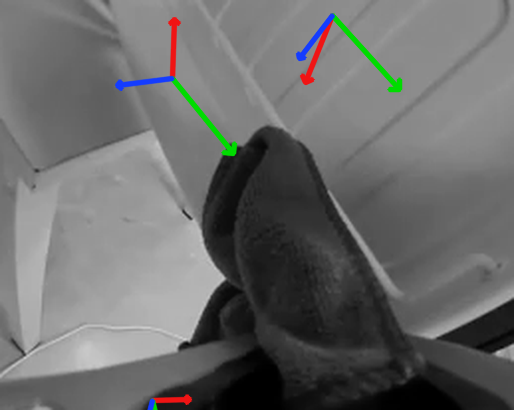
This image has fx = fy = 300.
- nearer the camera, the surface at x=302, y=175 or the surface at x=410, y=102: the surface at x=302, y=175
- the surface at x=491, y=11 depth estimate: 9.4 cm
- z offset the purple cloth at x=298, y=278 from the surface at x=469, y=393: 3.2 cm
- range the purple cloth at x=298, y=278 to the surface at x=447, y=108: 10.3 cm
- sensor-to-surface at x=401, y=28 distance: 12.3 cm
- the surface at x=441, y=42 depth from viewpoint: 11.2 cm
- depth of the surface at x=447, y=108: 11.4 cm
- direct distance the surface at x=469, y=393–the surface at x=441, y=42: 14.3 cm
